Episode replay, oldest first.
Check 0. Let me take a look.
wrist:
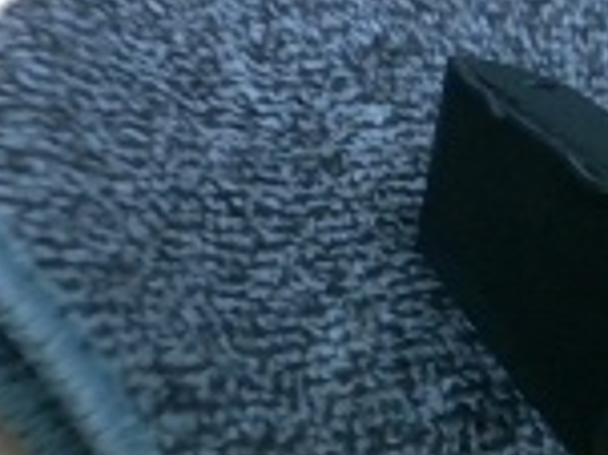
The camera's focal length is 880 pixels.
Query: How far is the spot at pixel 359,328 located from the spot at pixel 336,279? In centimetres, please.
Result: 0.6 cm.
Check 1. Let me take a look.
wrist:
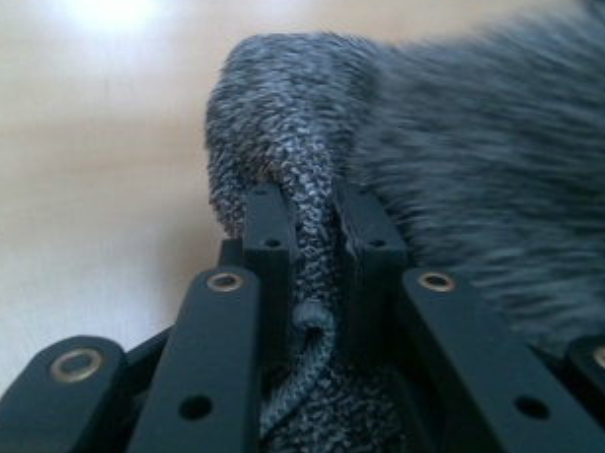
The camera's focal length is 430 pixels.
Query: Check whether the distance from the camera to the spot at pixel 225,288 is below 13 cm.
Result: Yes.
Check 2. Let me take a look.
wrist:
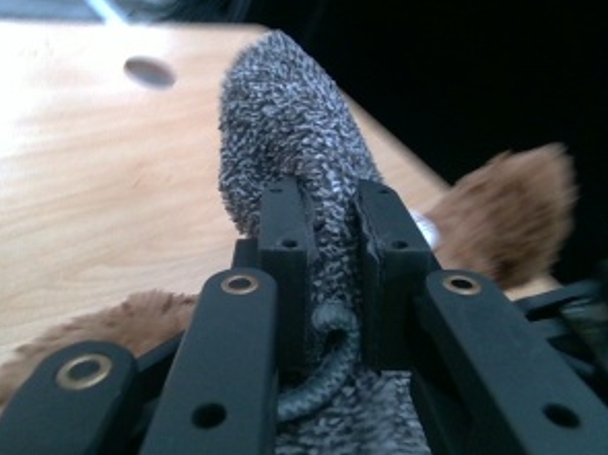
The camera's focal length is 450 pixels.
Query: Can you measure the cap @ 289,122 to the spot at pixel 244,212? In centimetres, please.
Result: 2.8 cm.
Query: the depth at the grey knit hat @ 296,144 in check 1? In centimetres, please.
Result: 10.8 cm.
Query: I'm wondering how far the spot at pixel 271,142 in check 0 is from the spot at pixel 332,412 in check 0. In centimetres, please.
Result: 3.1 cm.
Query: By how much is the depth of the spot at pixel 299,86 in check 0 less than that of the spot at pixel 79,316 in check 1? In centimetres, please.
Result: 2.6 cm.
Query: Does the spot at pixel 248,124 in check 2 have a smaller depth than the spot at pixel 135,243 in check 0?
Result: No.
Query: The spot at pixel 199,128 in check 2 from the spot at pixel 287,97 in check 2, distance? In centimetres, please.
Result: 30.1 cm.
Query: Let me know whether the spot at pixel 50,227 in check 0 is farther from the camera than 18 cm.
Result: No.
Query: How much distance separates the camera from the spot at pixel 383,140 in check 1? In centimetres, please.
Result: 11.5 cm.
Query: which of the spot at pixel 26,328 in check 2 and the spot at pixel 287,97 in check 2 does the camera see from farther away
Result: The spot at pixel 26,328 in check 2.
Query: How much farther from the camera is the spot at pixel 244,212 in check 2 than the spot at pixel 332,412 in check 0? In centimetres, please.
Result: 2.8 cm.
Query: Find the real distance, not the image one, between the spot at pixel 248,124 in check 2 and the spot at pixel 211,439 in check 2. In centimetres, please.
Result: 9.2 cm.
